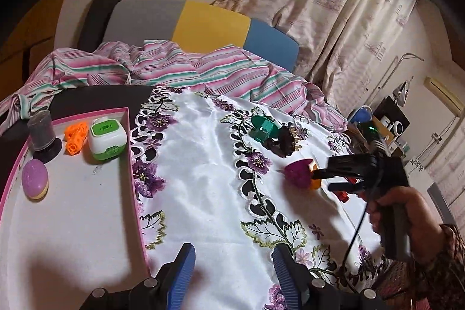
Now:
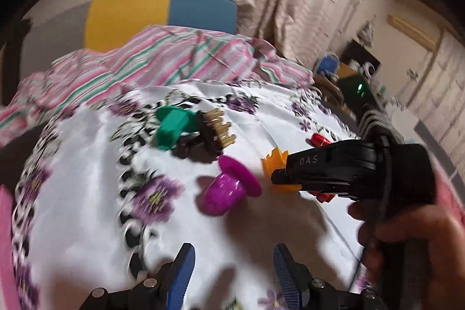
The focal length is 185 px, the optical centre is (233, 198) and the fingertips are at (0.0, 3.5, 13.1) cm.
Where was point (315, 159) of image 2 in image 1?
[347, 160]
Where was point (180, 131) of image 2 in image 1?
[270, 133]
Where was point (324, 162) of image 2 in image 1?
[351, 161]
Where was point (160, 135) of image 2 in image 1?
[259, 131]
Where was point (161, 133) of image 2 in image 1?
[260, 130]
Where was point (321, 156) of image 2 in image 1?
[348, 160]
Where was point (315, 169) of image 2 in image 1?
[346, 166]
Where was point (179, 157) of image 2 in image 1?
[266, 148]
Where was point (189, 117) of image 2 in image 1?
[274, 127]
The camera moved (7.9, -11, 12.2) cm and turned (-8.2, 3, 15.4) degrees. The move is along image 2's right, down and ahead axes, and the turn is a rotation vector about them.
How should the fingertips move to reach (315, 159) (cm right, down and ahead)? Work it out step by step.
Same point in image 1: (347, 160)
Lens distortion: too large to triangulate
Estimated depth ≈ 12.0 cm
Right of the camera ≈ 5.8 cm
Down from the camera ≈ -2.7 cm
From the fingertips = (right, down, depth) − fingertips = (5.8, -2.7, 12.0) − (0.0, 3.5, 13.1) = (5.8, -6.2, -1.1) cm
If I closed now, would that point be between the fingertips? no
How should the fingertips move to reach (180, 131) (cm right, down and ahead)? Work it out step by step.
Same point in image 1: (270, 133)
Lens distortion: too large to triangulate
Estimated depth ≈ 21.4 cm
Right of the camera ≈ -6.7 cm
Down from the camera ≈ -8.4 cm
From the fingertips = (right, down, depth) − fingertips = (-6.7, -8.4, 21.4) − (0.0, 3.5, 13.1) = (-6.7, -11.9, 8.3) cm
If I closed now, would that point be between the fingertips? no
